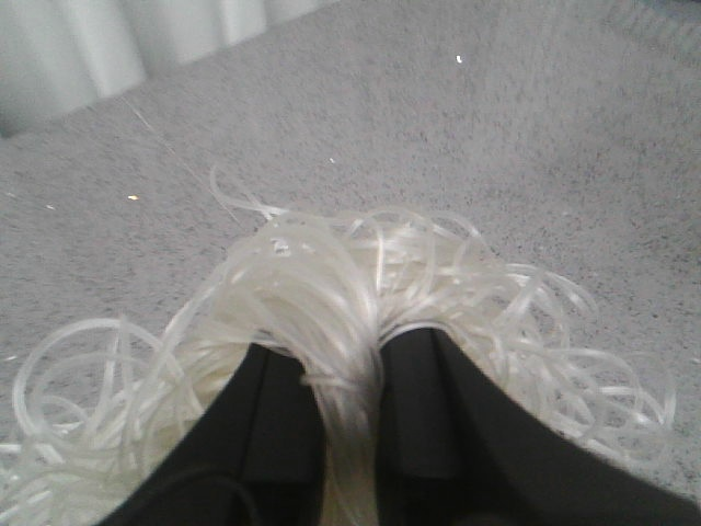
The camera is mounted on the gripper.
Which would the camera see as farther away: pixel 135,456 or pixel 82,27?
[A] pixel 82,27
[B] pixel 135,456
A

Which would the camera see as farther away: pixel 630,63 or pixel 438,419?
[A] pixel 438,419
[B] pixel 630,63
B

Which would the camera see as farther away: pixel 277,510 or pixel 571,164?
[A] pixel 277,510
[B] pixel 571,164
B

